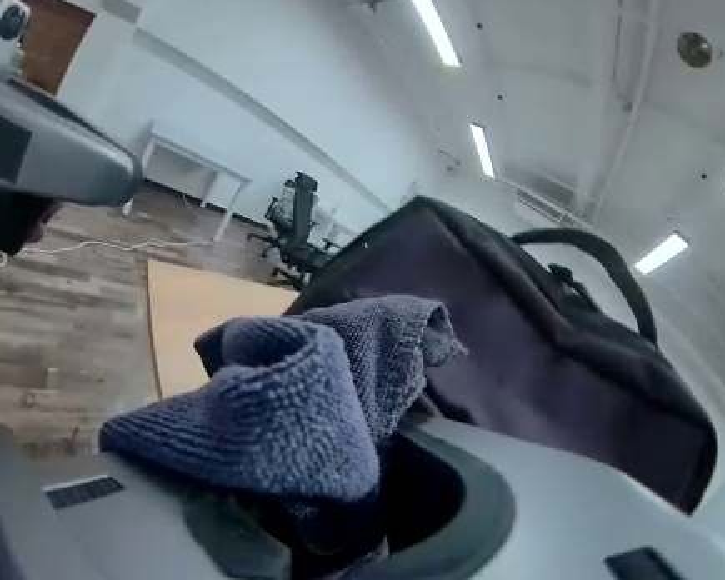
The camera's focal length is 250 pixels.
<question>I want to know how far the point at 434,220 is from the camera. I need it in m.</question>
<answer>The estimated depth of the point at 434,220 from the camera is 0.18 m.</answer>
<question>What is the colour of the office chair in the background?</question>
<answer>Black</answer>
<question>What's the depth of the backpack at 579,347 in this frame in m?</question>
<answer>The backpack at 579,347 lies at roughly 0.14 m from the camera.</answer>
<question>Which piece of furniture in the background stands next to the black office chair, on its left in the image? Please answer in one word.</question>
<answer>Table</answer>
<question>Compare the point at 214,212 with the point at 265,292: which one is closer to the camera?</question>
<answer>For the point at 214,212 versus the point at 265,292, closer to the camera is the point at 265,292.</answer>
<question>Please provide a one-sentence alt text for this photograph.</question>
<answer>A gripper's view of a crumpled cloth and a dark bag in a bright room with a wooden-patterned floor.</answer>
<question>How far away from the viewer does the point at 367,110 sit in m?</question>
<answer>The picture puts the point at 367,110 at a depth of 3.29 m.</answer>
